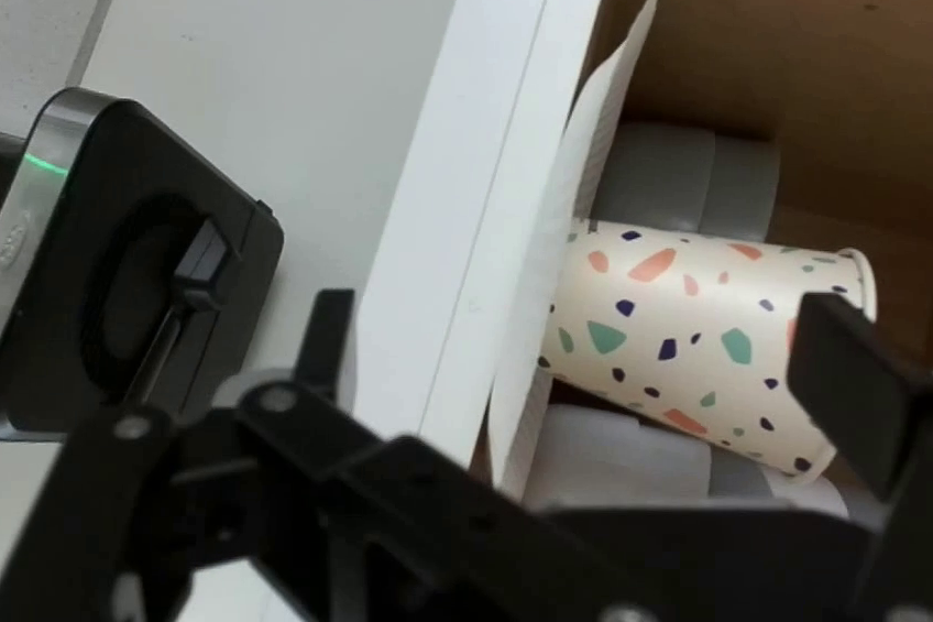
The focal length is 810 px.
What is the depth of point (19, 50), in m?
0.708
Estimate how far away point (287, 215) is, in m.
0.657
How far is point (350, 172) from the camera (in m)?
0.657
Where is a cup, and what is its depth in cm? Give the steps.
Position in the image: (672, 317)
Edge pixels: (677, 427), (732, 240)
Size in the image = sqrt((732 - 677)**2 + (427 - 240)**2) = 195 px
True size ~ 6.8 cm
Distance = focal length * true size / size in the image = 810 * 6.8 / 195 = 28.2 cm
